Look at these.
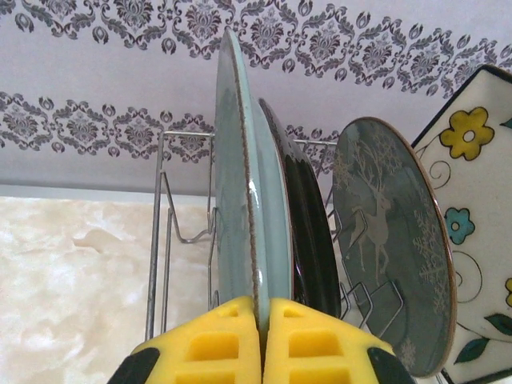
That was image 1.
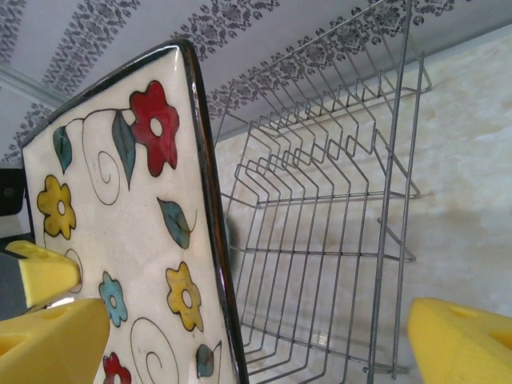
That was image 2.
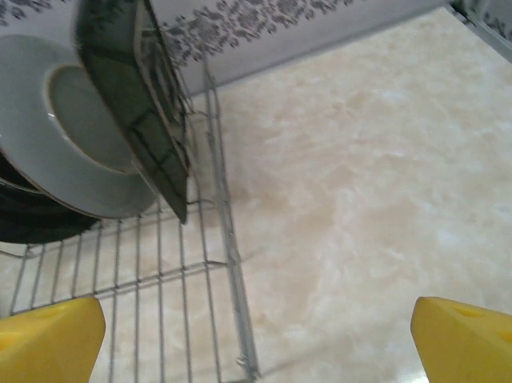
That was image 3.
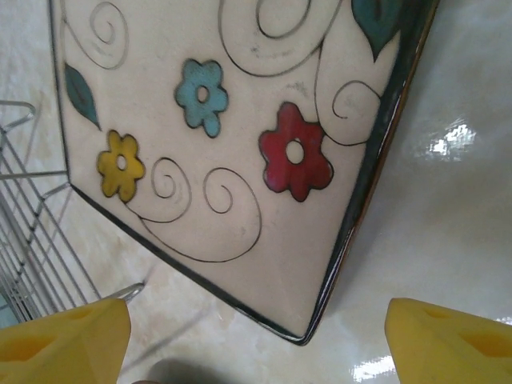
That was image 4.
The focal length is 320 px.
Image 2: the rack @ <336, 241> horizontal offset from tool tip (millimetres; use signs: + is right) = +109
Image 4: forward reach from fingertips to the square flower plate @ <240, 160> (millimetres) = 73
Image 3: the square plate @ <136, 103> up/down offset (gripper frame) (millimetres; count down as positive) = -34
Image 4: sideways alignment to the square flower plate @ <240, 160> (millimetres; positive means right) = -8
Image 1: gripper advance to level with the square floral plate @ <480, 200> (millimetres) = 177
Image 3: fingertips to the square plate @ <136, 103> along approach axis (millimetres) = 165
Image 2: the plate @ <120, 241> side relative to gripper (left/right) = left
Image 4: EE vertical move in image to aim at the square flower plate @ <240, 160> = up
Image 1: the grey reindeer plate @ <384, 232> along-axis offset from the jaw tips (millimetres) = 169
